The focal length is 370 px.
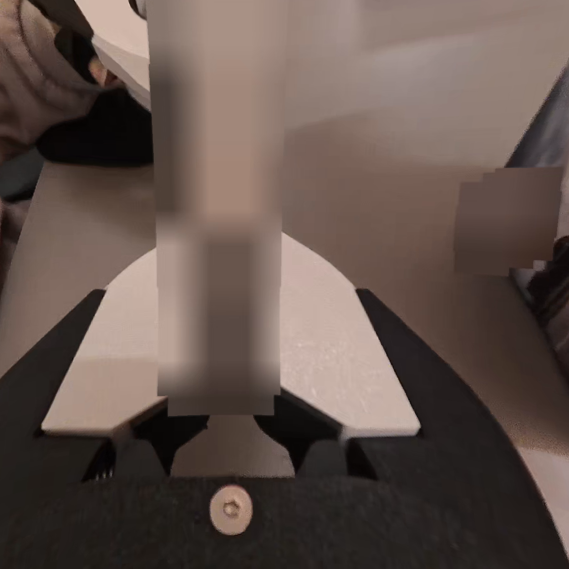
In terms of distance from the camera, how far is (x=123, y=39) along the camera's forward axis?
142 millimetres

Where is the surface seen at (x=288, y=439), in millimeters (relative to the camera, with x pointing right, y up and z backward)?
(0, -30, -77)

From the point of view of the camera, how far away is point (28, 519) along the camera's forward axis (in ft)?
0.154

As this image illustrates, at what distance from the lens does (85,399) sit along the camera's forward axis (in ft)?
0.213

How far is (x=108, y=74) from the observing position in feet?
0.533

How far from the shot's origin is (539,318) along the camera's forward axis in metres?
0.220

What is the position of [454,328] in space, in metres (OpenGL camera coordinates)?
(0.095, -0.023, -0.233)

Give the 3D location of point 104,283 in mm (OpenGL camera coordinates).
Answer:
(-146, 1, -278)

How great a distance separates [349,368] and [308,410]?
0.014m

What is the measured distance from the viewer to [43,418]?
2.42 inches

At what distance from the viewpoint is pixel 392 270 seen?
25.3cm

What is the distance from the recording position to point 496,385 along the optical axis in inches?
8.61

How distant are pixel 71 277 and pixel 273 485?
0.292 meters

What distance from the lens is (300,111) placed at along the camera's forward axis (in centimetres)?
32.5

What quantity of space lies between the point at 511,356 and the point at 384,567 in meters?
0.205
